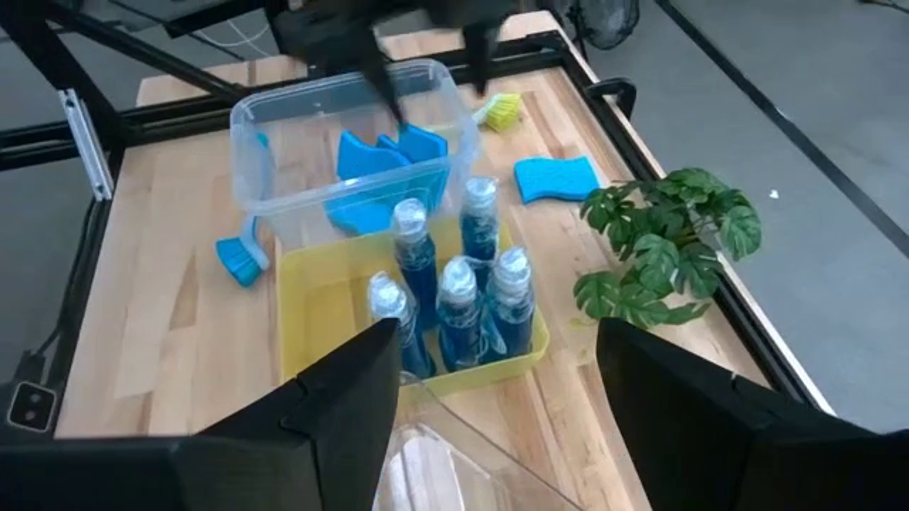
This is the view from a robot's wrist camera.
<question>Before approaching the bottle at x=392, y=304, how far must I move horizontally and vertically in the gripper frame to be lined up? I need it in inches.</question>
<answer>2.6 in left / 4.1 in down.</answer>
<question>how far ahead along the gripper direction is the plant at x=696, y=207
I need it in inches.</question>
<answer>Approx. 14.0 in.</answer>
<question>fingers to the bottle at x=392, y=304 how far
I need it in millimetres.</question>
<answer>Approx. 256 mm.</answer>
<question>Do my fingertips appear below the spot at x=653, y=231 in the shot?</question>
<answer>Yes.</answer>
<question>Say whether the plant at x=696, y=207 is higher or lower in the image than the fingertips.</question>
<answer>Higher.</answer>
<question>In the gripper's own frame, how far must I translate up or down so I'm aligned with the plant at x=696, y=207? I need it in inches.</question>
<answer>2.4 in down.</answer>
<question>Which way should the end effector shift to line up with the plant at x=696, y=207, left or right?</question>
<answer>Right.</answer>
